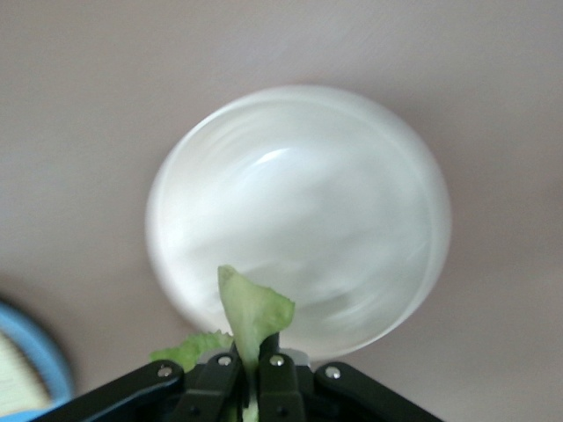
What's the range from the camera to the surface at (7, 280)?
Approx. 11.7 in.
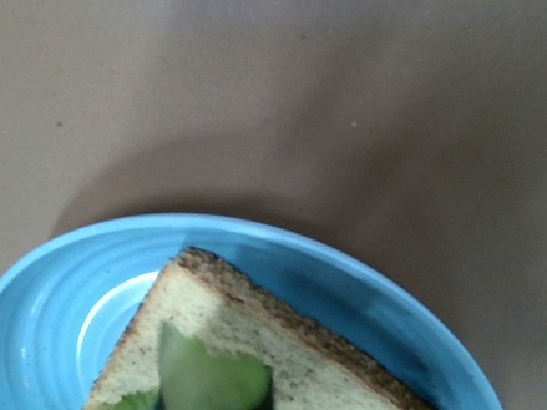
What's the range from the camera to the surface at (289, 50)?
Approx. 5.3 in.
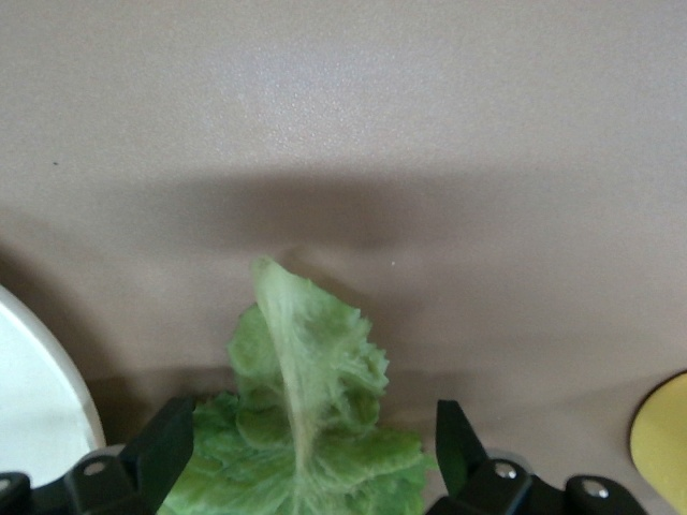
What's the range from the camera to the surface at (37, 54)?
Approx. 5.6 in.
